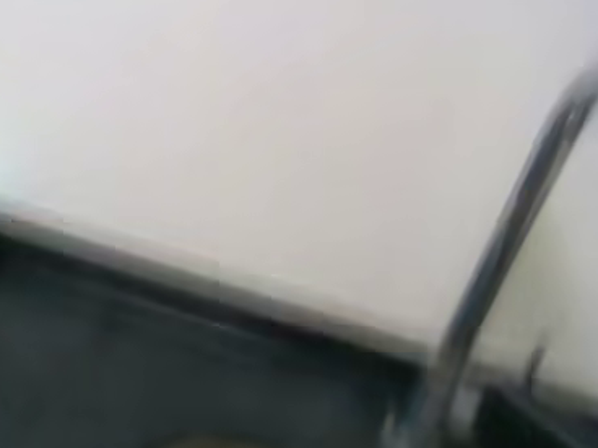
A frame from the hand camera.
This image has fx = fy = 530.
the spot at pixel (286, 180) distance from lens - 51.3cm
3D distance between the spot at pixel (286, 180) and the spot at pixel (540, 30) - 24.0cm
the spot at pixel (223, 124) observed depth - 49.7cm
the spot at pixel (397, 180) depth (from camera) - 50.4cm
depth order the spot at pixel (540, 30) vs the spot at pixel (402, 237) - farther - the spot at pixel (402, 237)
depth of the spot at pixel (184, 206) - 53.3cm
